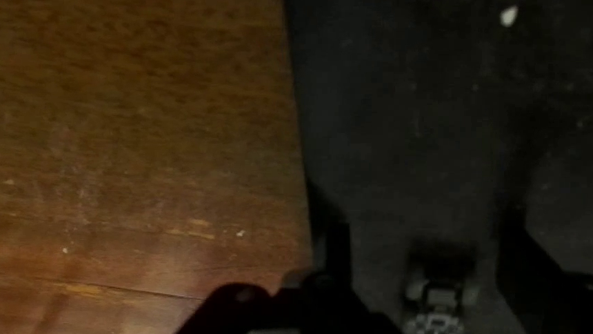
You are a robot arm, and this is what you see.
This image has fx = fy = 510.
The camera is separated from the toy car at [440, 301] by 188 mm.
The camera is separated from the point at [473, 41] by 123 mm.
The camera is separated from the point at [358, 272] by 196 mm.
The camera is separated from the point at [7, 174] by 197 mm.
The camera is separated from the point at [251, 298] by 114 mm.
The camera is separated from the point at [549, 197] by 154 mm.
